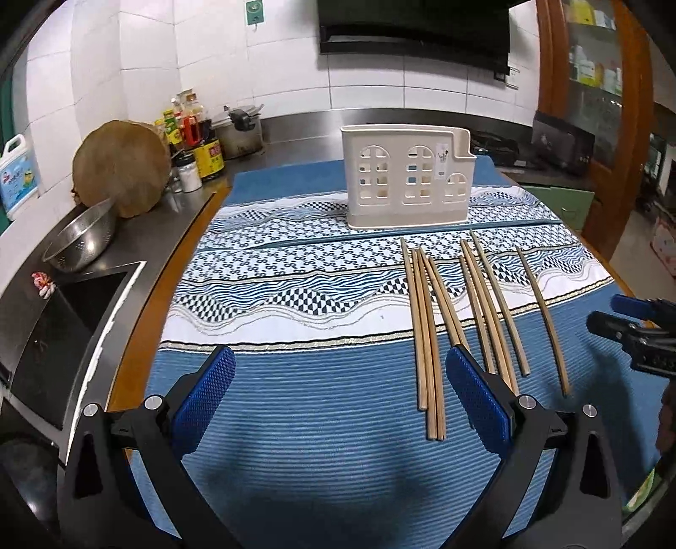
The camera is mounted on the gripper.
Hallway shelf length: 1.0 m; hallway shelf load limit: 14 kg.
Input: Am I right that the point at (161, 375) is closer to the camera than the point at (407, 235), or not?
Output: Yes.
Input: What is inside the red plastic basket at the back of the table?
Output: The basket is beige, not red, and its contents can't be seen.
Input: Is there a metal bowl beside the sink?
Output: Yes, a silver one.
Input: Does the gap between the lens and the point at (215, 300) exceed 0.4m?
Output: No.
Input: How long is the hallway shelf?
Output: 1.0 m
Input: Work out how far the point at (340, 403) is from the camera's viewpoint.
Output: 0.195m.
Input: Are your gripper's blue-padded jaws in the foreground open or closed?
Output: They're open.
Input: Which is nearer in depth, the counter at (121, 322) or the point at (363, 386)?
Output: The point at (363, 386).
